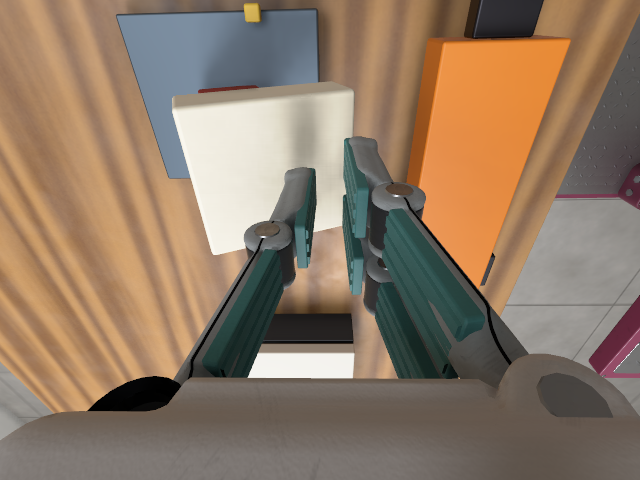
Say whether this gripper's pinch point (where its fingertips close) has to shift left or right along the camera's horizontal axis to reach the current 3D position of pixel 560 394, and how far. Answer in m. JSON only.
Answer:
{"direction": "right", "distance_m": 0.026}

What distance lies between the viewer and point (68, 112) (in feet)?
1.02

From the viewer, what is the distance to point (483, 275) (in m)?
0.31

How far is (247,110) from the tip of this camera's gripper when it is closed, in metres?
0.05

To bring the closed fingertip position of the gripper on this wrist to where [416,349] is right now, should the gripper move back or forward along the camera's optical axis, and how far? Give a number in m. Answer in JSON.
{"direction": "back", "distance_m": 0.053}

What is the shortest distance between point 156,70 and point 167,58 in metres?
0.01

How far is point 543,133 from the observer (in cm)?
31.5

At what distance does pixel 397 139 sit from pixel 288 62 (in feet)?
0.42

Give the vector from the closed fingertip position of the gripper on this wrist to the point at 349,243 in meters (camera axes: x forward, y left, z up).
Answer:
(-0.013, -0.007, -0.016)

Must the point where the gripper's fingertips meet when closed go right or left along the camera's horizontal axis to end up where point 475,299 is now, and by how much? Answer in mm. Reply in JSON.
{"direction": "right", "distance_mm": 23}

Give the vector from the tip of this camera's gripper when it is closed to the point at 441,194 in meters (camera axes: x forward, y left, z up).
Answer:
(0.130, -0.096, 0.023)

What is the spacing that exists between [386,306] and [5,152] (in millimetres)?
446

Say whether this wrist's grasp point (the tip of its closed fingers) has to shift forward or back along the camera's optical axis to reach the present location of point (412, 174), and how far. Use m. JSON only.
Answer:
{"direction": "forward", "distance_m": 0.144}

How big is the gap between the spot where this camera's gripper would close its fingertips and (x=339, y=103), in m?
0.05

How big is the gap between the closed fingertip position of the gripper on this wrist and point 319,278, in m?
0.31

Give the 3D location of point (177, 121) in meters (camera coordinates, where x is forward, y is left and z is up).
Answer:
(0.125, 0.057, 0.047)

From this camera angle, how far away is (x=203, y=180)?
141 mm

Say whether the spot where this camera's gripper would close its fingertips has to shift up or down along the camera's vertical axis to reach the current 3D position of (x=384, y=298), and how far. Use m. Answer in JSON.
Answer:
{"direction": "down", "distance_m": 0.032}

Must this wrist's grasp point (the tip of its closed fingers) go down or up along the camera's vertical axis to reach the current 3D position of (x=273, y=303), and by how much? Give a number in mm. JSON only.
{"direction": "down", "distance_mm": 33}

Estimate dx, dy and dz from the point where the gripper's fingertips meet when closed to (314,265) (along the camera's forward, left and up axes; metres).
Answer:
(0.291, 0.011, -0.049)
